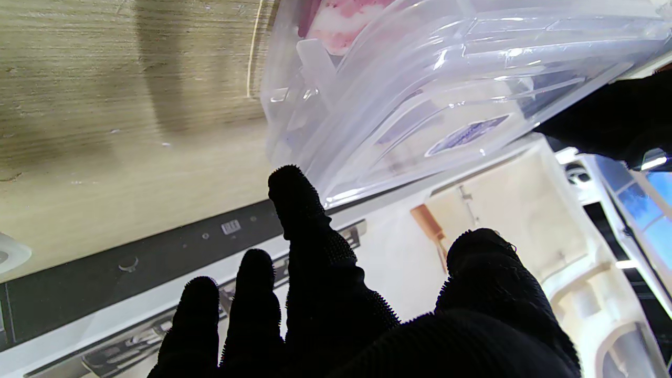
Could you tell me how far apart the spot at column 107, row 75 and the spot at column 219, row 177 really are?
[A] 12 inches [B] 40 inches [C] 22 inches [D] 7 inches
D
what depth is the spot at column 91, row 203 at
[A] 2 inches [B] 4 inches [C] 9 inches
C
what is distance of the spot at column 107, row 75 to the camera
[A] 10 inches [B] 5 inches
B
